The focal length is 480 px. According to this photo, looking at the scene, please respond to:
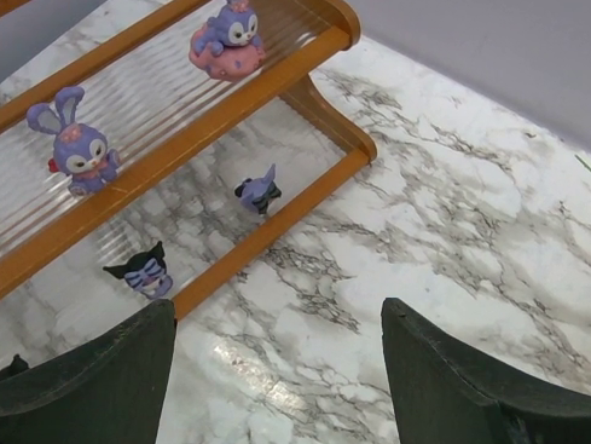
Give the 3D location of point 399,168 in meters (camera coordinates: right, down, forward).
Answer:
(0.116, -0.059, 0.533)

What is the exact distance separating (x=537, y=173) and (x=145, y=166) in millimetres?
416

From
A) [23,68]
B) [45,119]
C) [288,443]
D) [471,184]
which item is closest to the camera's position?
[45,119]

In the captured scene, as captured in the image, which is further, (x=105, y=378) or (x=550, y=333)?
(x=550, y=333)

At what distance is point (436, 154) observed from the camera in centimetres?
54.0

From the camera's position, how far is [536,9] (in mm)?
471

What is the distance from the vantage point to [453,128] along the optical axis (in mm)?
556

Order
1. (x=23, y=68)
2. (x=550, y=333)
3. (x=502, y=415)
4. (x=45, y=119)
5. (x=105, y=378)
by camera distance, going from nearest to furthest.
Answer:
(x=502, y=415) → (x=105, y=378) → (x=45, y=119) → (x=550, y=333) → (x=23, y=68)

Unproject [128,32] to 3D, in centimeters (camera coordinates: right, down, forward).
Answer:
(-14.6, -16.6, 42.3)

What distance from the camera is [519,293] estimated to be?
1.511ft

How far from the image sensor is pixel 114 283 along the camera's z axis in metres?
0.479

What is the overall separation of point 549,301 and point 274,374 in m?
0.275

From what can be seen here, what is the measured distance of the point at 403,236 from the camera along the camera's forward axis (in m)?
0.494

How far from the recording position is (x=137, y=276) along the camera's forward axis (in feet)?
1.328

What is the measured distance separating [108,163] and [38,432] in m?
0.300

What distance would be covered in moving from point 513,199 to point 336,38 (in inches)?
10.22

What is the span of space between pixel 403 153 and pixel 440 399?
48.0 cm

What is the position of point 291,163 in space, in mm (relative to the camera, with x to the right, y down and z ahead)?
(-4, -65, 538)

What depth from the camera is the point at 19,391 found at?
78mm

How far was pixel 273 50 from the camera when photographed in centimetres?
41.5

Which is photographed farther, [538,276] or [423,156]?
[423,156]

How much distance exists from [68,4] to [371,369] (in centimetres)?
63.9
